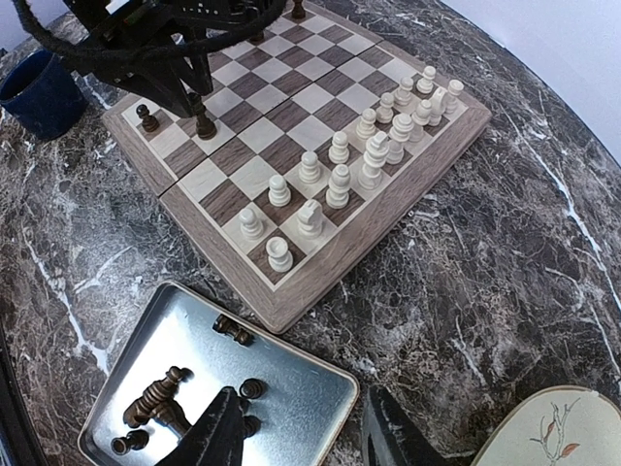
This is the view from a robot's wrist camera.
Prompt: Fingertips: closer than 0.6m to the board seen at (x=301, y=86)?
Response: yes

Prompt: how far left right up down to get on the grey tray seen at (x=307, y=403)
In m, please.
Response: 0.003m right; 0.114m down

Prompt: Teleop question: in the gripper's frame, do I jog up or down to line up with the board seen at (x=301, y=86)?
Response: up

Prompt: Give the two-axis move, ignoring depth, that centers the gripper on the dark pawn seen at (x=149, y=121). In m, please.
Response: 0.140m left; 0.063m up

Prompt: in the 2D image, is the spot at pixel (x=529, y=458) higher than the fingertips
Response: no

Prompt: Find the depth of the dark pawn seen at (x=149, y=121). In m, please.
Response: about 0.272m

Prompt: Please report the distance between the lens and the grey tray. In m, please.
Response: about 0.215m

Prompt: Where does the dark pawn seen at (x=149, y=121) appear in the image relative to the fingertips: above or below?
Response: above

